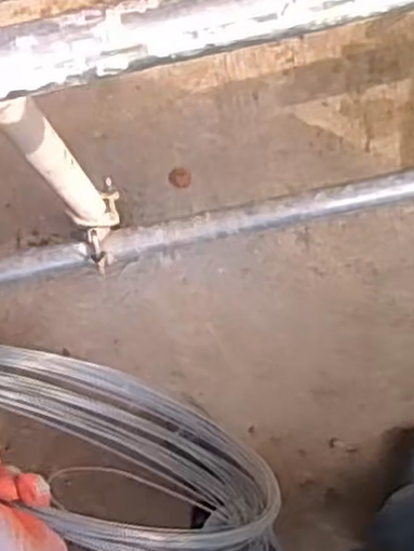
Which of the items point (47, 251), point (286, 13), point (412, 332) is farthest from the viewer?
point (412, 332)

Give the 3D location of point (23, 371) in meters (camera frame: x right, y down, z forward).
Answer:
(-0.219, 0.114, 0.901)

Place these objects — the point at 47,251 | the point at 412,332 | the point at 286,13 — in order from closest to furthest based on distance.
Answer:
the point at 286,13 < the point at 47,251 < the point at 412,332

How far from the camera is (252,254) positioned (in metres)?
1.529

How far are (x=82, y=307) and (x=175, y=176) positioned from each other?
12.71 inches

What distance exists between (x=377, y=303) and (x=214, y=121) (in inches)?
19.06

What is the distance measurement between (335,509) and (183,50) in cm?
116.8

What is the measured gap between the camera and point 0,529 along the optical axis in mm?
477

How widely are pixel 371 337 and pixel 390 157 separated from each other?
35.3cm

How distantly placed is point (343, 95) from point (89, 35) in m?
1.113

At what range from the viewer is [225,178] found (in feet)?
5.111

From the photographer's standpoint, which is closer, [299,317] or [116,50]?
[116,50]

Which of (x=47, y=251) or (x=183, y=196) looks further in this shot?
(x=183, y=196)

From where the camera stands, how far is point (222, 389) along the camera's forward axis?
1522mm

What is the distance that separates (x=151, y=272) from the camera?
153.9 centimetres

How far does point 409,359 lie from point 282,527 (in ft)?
1.376

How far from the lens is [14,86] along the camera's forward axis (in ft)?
1.765

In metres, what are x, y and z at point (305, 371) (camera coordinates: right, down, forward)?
(0.195, 0.191, 1.519)

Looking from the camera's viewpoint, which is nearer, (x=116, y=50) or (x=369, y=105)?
(x=116, y=50)

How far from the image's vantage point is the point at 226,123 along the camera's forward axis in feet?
5.148

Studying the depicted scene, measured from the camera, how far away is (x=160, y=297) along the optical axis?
153.4cm

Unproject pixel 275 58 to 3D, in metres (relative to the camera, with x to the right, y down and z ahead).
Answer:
(0.134, -0.426, 1.583)

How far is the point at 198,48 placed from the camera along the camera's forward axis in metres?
0.536
